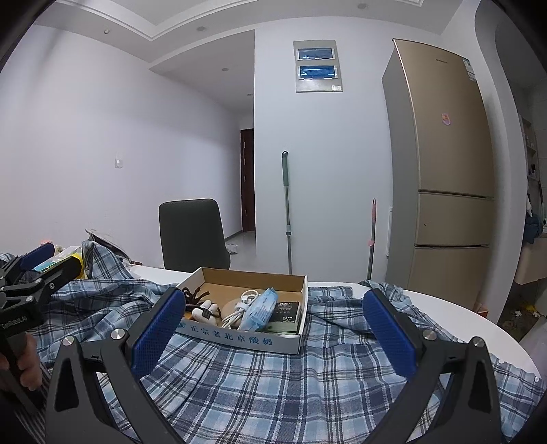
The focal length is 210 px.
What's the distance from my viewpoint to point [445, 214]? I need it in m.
I'd estimate 0.723 m.

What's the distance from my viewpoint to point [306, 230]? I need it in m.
I'd estimate 1.435 m.

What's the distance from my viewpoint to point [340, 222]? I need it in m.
I'd estimate 1.362 m.

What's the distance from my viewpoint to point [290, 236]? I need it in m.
I'd estimate 1.471 m.

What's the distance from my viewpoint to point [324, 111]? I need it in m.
I'd estimate 1.248 m.

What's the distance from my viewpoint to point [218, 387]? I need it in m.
I'd estimate 0.192 m.

